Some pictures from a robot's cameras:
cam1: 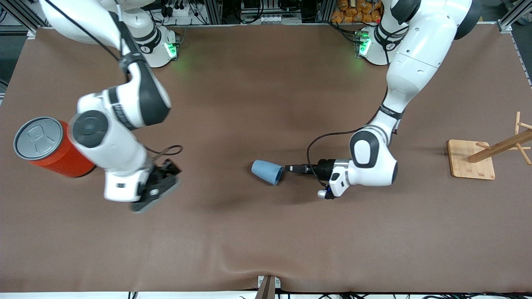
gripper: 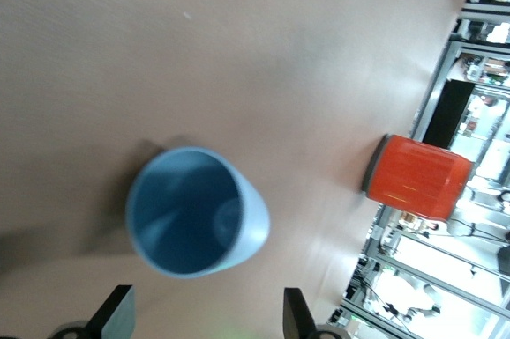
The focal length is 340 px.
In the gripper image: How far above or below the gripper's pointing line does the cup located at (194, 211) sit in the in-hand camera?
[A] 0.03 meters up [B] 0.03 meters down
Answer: A
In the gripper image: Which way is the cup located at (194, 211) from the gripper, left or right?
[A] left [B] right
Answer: A
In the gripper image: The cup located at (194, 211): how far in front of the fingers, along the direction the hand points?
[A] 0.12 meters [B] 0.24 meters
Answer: A
